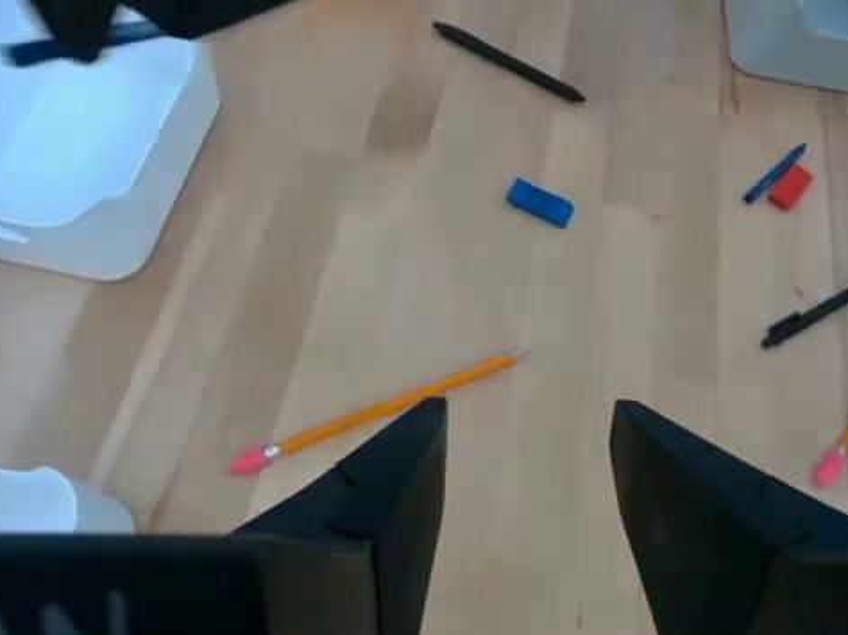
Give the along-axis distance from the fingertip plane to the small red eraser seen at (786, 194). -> The small red eraser seen at (786, 194): 38.2 centimeters.
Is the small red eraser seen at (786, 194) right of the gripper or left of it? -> My answer: right.
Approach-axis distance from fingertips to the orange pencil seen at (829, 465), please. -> The orange pencil seen at (829, 465) is 23.3 centimeters ahead.
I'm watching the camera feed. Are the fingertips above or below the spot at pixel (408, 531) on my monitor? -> The fingertips appear above the spot at pixel (408, 531) in the 2D image.
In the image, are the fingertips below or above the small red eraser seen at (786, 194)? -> In the image, the fingertips are below the small red eraser seen at (786, 194).
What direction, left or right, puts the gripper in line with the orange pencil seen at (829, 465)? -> Easy: right.
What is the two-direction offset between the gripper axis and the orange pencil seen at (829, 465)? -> The in-plane displacement from the gripper axis to the orange pencil seen at (829, 465) amounts to 22.2 centimeters right and 16.2 centimeters down.
